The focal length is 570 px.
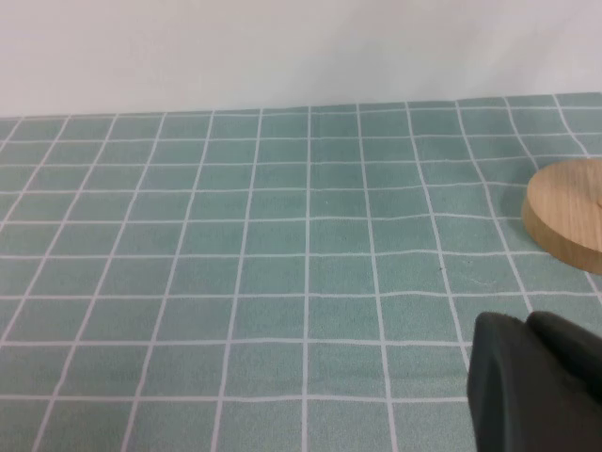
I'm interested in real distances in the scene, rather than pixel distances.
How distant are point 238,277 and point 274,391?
0.100 meters

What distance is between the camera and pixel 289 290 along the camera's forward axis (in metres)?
0.392

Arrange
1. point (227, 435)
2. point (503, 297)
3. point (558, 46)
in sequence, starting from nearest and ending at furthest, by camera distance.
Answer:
point (227, 435)
point (503, 297)
point (558, 46)

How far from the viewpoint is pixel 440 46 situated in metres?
0.540

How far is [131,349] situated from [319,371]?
120 mm

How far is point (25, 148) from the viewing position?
55.9 centimetres

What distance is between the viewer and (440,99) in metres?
0.575

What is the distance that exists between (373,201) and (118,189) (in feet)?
0.722

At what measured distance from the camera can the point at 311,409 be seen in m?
0.320

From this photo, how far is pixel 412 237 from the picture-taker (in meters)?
0.426

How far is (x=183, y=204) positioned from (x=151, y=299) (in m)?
0.108

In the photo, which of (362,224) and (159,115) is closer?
(362,224)

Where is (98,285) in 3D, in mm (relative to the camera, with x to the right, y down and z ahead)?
(-140, 37, 406)

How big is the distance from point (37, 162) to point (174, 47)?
16.9 cm

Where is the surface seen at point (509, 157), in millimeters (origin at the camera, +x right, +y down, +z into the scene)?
(186, -66, 500)

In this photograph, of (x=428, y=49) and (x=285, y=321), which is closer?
(x=285, y=321)

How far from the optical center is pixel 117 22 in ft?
1.750

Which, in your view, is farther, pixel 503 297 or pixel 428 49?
pixel 428 49

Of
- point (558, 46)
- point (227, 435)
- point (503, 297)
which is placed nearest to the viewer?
point (227, 435)

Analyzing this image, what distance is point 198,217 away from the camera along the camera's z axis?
1.510 ft

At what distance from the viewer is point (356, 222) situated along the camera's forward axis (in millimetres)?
444

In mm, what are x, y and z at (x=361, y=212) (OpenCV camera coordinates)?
(53, -17, 453)

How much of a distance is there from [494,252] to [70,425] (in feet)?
0.971
